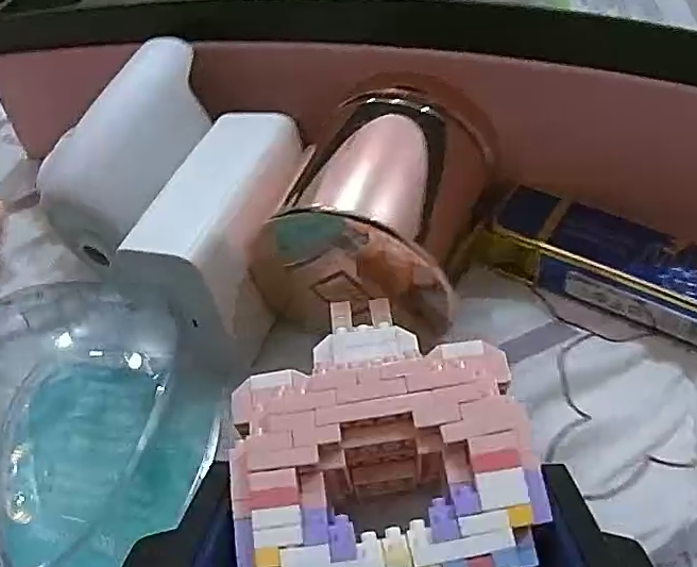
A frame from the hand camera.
Please estimate how far point (435,286) lies from point (200,171). Report lengths in cm.
6.0

Tell me the distance from the viewpoint to point (435,286). Report lengths in cm.
12.9

Relative to the camera, is point (200,171) nearer than point (86,299)? Return a boolean.
true

How far does the camera sit from point (318,267) (cm)?
13.5

camera to point (268,174) distance pls
Report lengths in cm.
14.5

